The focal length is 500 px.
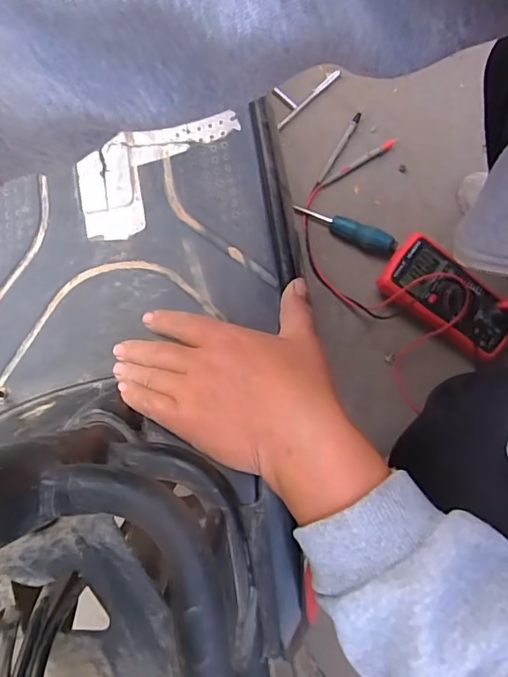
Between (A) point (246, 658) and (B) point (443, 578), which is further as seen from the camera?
(A) point (246, 658)

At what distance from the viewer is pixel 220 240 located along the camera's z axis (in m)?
0.379

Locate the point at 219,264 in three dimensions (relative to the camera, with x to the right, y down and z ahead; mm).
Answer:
(-27, -56, 377)

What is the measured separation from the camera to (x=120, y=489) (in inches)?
8.54

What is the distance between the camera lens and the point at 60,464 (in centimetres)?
23.2

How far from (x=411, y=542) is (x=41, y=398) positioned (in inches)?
10.57

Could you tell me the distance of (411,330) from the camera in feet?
2.198

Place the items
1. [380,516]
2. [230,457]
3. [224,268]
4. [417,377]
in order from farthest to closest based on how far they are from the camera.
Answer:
[417,377] → [224,268] → [230,457] → [380,516]

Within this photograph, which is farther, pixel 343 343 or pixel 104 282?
pixel 343 343

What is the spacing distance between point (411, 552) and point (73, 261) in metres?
0.309

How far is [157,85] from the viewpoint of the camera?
0.579ft

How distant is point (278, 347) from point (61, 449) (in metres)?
0.138

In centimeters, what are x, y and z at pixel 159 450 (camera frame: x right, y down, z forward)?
(-5.5, 6.5, 29.1)

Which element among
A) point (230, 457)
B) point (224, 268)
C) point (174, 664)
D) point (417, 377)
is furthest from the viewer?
point (417, 377)

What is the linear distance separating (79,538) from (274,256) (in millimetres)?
226

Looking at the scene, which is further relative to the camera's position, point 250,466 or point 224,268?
point 224,268

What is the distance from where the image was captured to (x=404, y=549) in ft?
0.840

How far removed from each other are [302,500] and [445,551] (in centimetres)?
7.2

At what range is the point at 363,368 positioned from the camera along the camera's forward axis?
0.685 meters

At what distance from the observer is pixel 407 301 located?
648mm

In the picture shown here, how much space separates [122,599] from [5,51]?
0.226 m

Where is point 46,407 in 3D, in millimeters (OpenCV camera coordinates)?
(-152, 50, 363)

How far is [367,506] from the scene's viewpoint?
260 mm
